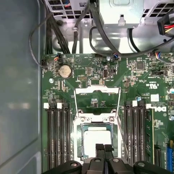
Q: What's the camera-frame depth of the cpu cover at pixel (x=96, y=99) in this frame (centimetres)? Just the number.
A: 23.4
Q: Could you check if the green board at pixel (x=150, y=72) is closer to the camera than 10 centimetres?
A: No
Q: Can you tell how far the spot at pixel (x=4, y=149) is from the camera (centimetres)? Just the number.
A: 14.3
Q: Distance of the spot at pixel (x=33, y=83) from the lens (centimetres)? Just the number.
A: 21.7
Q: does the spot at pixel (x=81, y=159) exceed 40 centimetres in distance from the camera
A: No
